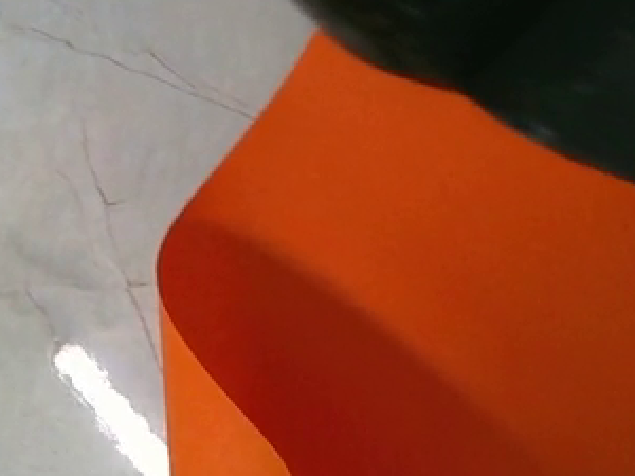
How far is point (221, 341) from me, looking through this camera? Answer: About 13.1 cm.
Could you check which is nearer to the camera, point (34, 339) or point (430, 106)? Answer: Point (430, 106).
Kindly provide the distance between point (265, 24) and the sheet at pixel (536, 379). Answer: About 7.0 cm.
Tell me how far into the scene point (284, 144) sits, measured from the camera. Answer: About 13.2 cm.
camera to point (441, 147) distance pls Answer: About 12.3 cm.
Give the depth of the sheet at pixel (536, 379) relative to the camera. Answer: About 11.5 cm.
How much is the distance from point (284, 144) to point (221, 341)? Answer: About 3.3 cm.
